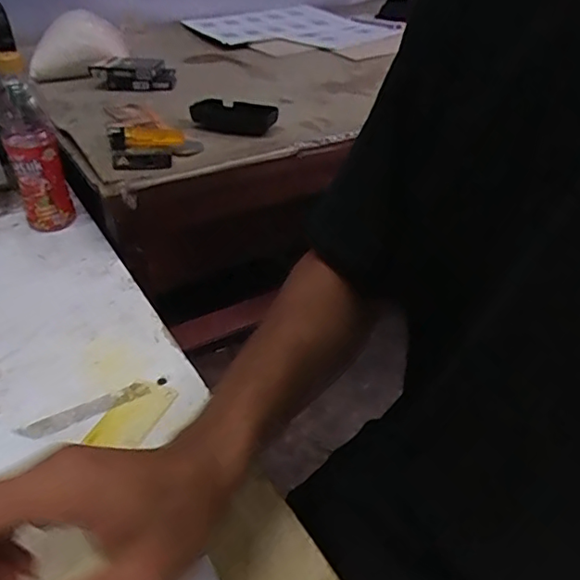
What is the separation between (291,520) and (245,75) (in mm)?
759

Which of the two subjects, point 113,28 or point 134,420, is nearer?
point 134,420

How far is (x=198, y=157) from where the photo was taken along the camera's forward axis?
0.62 meters

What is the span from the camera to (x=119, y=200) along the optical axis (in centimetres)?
58.1

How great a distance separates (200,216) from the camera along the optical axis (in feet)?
2.32

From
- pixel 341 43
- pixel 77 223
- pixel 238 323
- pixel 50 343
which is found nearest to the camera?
pixel 50 343

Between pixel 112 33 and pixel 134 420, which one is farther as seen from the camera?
pixel 112 33

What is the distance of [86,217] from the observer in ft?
2.31

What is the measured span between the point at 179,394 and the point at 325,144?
0.37 metres

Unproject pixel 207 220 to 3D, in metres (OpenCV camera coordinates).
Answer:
(-0.108, -0.091, 0.720)

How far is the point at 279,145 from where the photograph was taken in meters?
0.67

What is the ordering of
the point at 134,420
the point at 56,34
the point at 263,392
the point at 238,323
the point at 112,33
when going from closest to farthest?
1. the point at 263,392
2. the point at 134,420
3. the point at 56,34
4. the point at 112,33
5. the point at 238,323

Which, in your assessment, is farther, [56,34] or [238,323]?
[238,323]

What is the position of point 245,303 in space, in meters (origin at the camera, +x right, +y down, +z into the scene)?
(-0.096, 0.029, 1.205)

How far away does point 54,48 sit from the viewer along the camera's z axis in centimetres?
84.1

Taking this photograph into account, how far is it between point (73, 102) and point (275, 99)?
0.968 ft

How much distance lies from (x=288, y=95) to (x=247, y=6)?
582 millimetres

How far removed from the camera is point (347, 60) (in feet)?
3.29

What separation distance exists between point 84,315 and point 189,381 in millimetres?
145

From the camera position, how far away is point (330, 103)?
32.55 inches

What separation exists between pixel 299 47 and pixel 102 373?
0.81 meters

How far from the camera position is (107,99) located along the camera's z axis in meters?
0.82

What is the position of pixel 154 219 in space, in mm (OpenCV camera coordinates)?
(-157, -82, 642)
